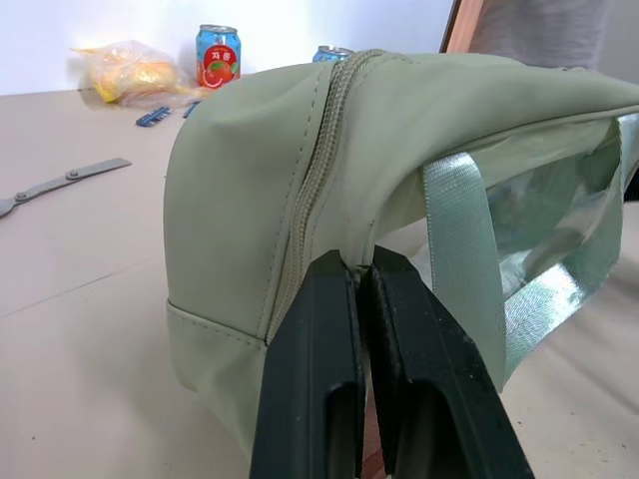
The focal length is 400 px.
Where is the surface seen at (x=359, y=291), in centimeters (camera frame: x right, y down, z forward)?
(0.9, 1.2, 9.3)

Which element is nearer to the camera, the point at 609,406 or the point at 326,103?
the point at 326,103

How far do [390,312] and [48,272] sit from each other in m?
0.249

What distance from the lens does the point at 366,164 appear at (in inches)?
3.87

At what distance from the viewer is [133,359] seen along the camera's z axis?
19.9 cm

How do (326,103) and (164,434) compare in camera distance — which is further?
(164,434)

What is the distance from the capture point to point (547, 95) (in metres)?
0.123

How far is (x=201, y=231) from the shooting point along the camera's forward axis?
131 millimetres

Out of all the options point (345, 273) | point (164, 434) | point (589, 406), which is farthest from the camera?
point (589, 406)

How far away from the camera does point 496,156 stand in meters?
0.115

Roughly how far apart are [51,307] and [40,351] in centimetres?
3.2

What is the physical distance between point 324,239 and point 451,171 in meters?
0.038

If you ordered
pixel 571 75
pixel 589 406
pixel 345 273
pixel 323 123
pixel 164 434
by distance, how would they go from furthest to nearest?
pixel 589 406 → pixel 164 434 → pixel 571 75 → pixel 323 123 → pixel 345 273

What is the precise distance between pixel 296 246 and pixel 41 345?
0.166 metres

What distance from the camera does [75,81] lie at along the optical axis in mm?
523

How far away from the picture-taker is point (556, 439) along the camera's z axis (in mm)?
198

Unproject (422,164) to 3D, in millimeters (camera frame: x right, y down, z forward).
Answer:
(26, -19, 100)

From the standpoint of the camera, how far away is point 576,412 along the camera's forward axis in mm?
214

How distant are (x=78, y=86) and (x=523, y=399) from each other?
0.615 meters

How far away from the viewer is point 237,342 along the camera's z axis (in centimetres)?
13.5

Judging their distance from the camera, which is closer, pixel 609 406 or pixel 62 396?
pixel 62 396

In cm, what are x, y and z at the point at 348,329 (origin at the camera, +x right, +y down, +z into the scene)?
(0.5, 1.5, 6.7)
